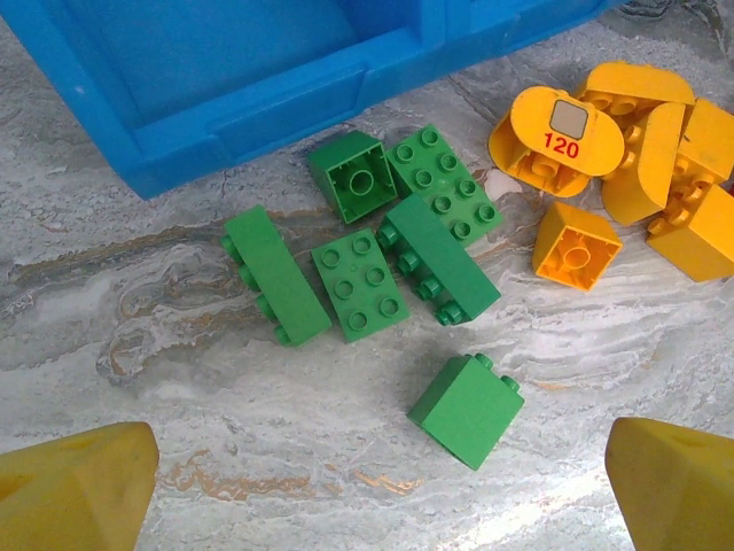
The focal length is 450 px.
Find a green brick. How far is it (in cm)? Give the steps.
Location: (289, 303)
Endpoints: (237, 217), (309, 338)
Span in pixels = √((309 - 237)² + (338 - 217)²) = 141 px
Real span ≈ 6.2 cm
Depth = focal length × real span / span in pixels = 450 × 6.2 / 141 = 19.8 cm
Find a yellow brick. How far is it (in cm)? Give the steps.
Location: (577, 243)
Endpoints: (537, 235), (610, 260)
Span in pixels = √((610 - 537)² + (260 - 235)²) = 77 px
Real span ≈ 3.8 cm
Depth = focal length × real span / span in pixels = 450 × 3.8 / 77 = 22.2 cm
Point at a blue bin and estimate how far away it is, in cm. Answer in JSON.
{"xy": [185, 88], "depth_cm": 23.9}
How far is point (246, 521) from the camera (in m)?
0.206
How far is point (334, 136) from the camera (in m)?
0.248
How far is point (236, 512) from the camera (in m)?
0.206
